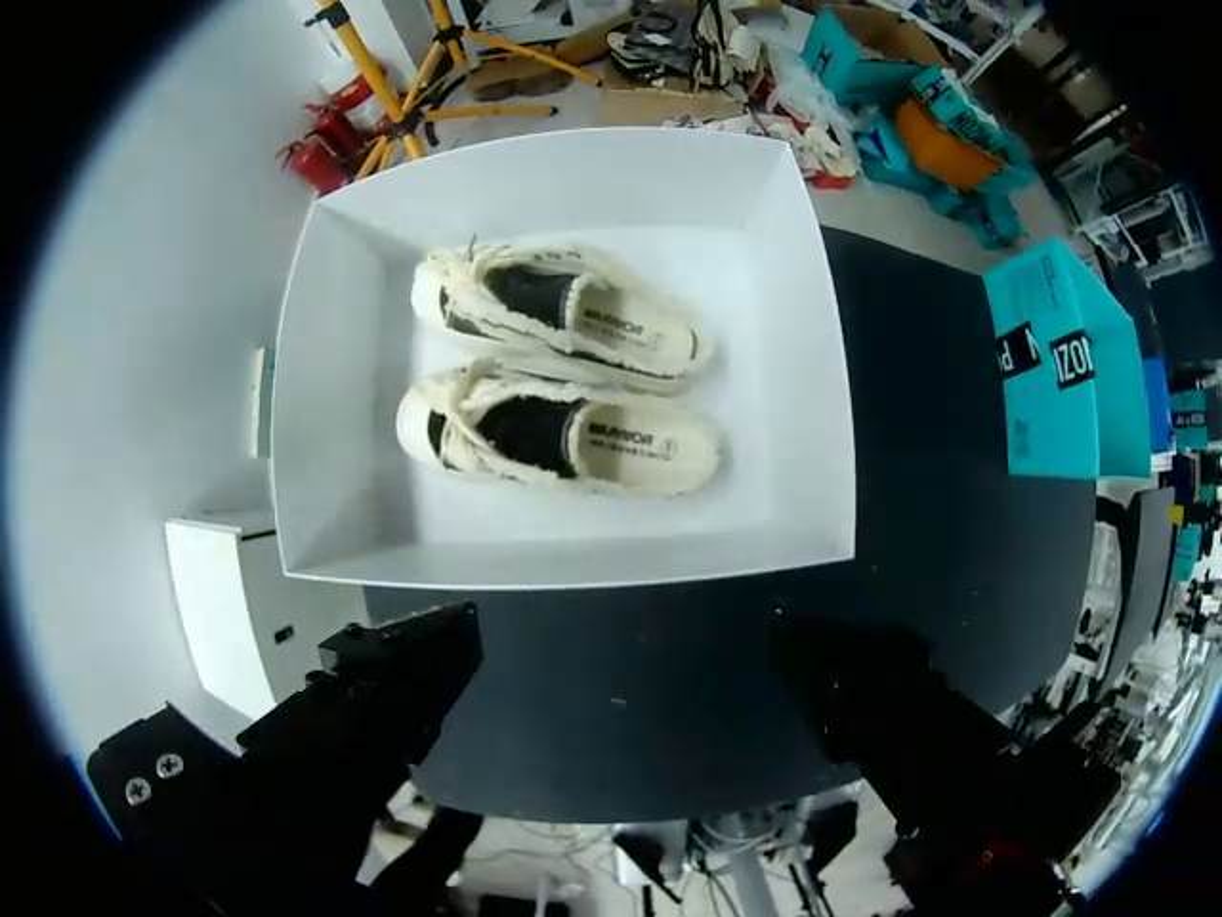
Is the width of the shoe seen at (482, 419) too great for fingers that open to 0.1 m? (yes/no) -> no
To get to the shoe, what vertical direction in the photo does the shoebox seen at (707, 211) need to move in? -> down
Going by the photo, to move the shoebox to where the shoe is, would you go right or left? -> left
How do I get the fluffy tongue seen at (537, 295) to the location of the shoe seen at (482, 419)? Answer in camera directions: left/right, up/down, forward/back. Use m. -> left by 0.039 m, then down by 0.088 m, then forward by 0.010 m
